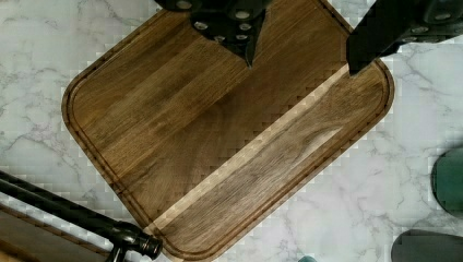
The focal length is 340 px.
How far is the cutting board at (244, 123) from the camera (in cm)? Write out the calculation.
Real span ≈ 31.4 cm
Endpoints: (155, 15), (298, 189)
Apparent span = √((298 - 155)² + (189 - 15)²) = 225 px
Distance = focal length × real span / apparent span = 340 × 31.4 / 225 = 47.4 cm
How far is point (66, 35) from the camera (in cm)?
48.7
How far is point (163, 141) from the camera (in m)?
0.456
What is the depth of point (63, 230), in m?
0.454
